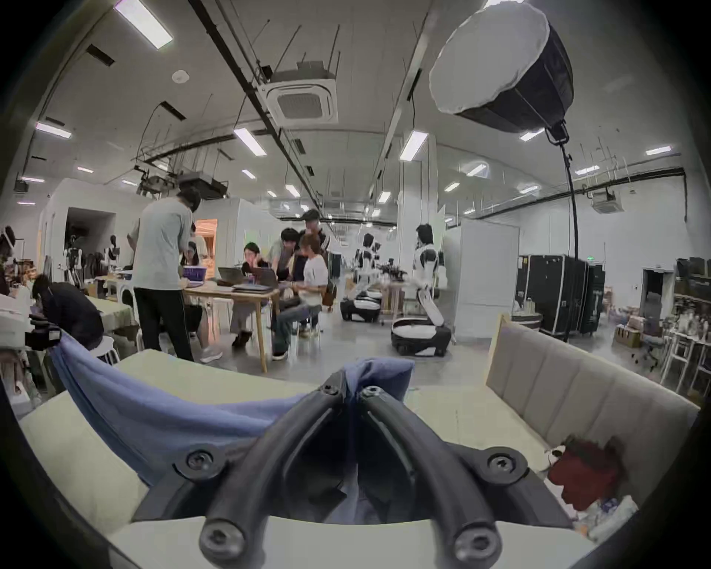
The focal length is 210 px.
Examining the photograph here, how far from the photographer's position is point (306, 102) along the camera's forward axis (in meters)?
2.140

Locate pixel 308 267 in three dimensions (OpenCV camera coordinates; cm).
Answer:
(-50.2, -18.2, 219.6)

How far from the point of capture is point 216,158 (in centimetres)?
522.2

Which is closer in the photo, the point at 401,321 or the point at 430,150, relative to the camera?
the point at 401,321

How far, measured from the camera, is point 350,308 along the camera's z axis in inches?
141.21

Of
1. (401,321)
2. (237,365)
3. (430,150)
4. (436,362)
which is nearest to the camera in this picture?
(237,365)

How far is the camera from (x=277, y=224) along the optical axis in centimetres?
767.9

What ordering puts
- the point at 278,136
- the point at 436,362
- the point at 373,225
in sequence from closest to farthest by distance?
the point at 436,362 → the point at 278,136 → the point at 373,225

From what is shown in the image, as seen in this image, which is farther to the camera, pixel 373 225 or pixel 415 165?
pixel 373 225

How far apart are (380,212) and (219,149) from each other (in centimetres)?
623.1

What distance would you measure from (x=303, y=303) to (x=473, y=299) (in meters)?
2.288

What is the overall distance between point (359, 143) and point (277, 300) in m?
5.772

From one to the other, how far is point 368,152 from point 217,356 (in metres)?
6.778

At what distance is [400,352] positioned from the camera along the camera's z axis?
2.355m

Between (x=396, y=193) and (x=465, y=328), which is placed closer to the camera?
(x=465, y=328)

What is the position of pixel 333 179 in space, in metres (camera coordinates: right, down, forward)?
(-0.860, -4.016, 7.414)

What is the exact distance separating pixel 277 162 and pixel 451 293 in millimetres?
6478

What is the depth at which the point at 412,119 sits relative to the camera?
13.809 ft

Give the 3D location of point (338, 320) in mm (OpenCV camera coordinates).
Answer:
(-303, 628, 3650)

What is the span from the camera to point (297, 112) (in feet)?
7.691

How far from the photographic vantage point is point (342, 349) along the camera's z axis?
2.465m

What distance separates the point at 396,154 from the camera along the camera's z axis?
5.726m

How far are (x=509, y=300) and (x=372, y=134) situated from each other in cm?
558.6
